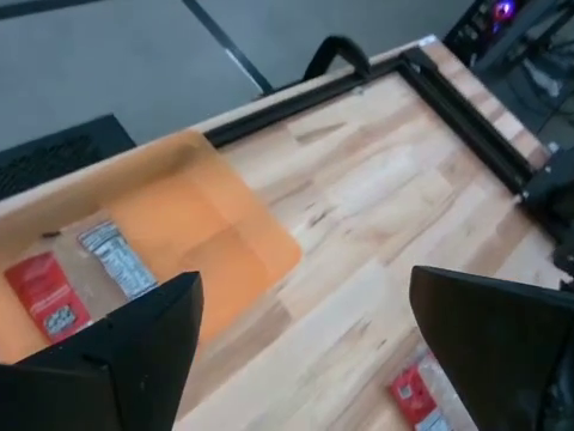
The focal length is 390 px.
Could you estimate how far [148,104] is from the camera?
1.520m

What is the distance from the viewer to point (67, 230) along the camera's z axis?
367mm

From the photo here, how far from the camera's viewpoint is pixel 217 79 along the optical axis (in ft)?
5.682

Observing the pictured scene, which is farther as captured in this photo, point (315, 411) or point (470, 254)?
point (470, 254)

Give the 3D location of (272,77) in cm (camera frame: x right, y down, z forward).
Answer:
(-7.5, -66.9, 188.2)

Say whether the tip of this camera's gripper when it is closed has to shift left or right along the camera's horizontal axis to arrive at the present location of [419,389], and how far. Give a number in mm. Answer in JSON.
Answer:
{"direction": "right", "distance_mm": 142}

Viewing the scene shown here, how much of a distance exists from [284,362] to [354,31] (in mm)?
2373

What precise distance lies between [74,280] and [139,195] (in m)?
0.116

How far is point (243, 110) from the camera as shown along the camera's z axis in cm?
55.1

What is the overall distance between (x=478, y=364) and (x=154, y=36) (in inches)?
76.90

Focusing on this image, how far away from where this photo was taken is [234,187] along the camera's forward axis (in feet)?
1.411

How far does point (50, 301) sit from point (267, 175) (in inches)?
11.78

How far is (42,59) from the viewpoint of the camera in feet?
4.724

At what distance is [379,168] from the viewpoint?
0.624 m

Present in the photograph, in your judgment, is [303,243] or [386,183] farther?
[386,183]

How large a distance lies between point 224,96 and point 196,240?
139.2 centimetres

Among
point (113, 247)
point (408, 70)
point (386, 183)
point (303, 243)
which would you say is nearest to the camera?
point (113, 247)

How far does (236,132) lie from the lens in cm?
52.4

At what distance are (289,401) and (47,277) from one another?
263 mm

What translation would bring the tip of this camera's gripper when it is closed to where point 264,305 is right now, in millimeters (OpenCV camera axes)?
(-31, 81, 325)

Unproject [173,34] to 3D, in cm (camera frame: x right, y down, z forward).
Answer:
(-52.5, -84.0, 177.5)

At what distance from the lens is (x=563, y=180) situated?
2.312 ft

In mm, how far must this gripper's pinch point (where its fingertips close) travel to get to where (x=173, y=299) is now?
41

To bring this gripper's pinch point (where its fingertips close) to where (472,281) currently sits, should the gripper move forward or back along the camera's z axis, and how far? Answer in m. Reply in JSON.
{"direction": "back", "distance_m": 0.023}

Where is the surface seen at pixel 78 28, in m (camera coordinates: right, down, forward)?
(-0.876, -0.785, 1.582)

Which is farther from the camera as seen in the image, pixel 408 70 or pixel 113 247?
pixel 408 70

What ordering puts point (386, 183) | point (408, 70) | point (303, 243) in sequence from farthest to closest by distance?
point (408, 70), point (386, 183), point (303, 243)
